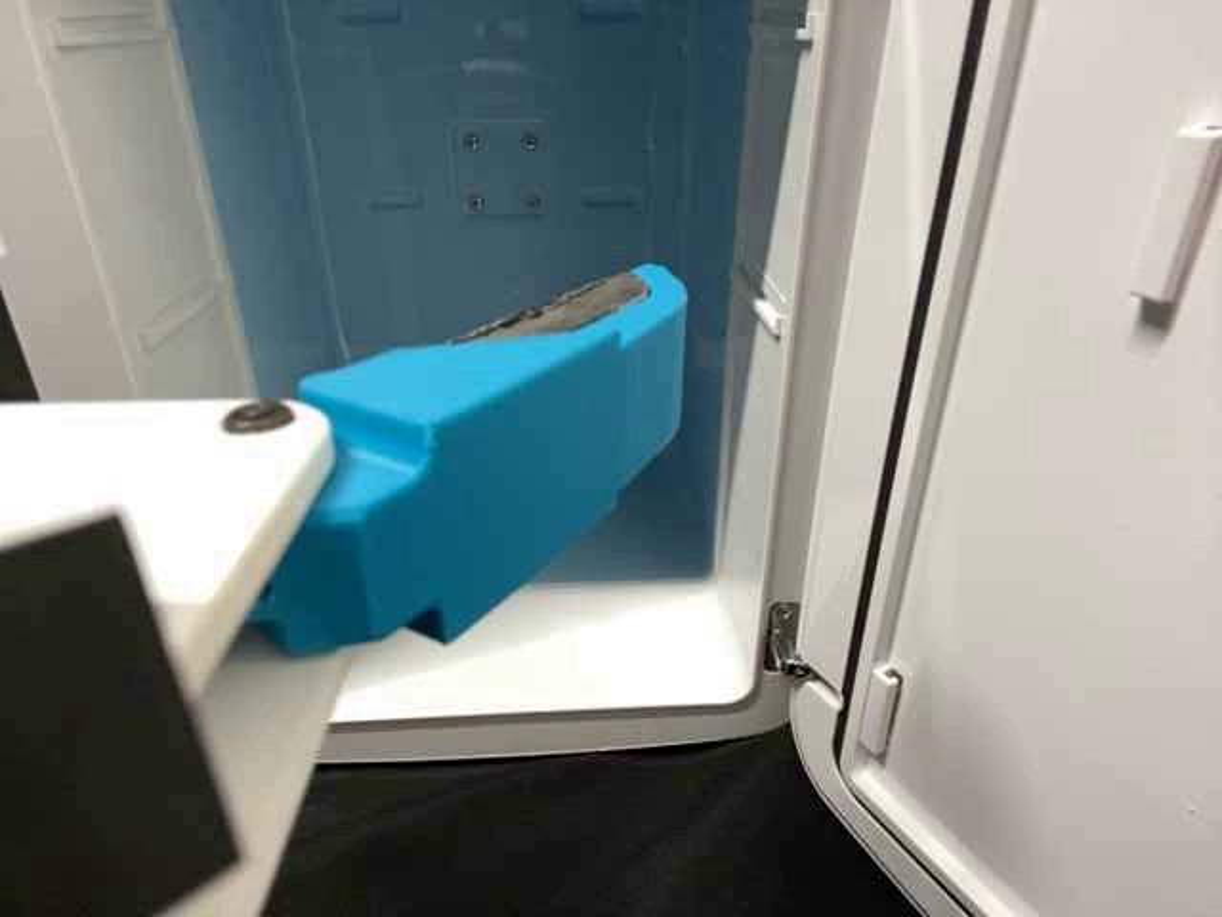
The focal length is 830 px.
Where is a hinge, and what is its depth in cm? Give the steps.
Position in the image: (783, 658)
Edges: (788, 602), (788, 675)
Apparent size = 675 - 602 = 73 px
Real size ≈ 2.8 cm
Depth = focal length × real size / apparent size = 830 × 2.8 / 73 = 31.8 cm
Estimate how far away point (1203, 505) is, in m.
0.182
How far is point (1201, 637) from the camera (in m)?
0.189
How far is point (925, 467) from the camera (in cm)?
24.7
